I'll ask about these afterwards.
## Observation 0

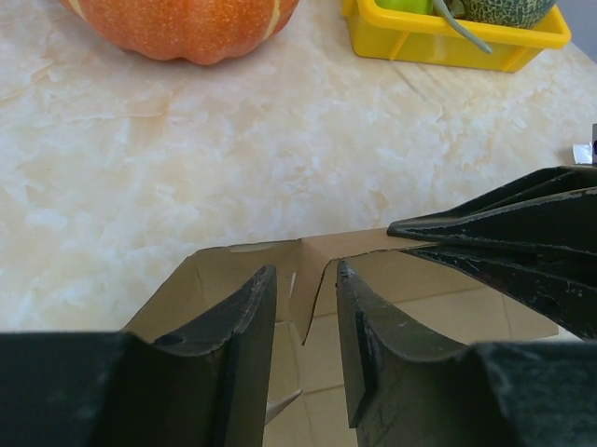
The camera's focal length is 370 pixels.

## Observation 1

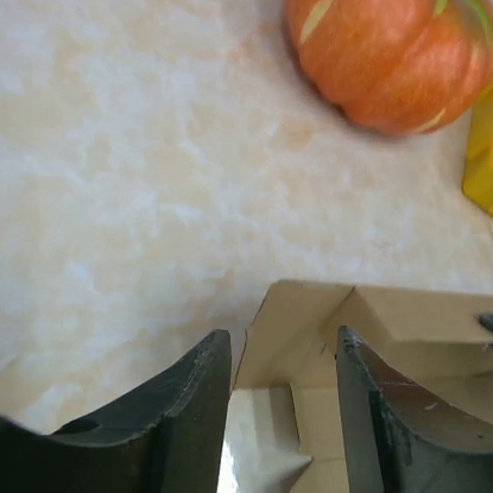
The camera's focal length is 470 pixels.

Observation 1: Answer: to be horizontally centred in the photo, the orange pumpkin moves left.
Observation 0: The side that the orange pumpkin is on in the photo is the left.
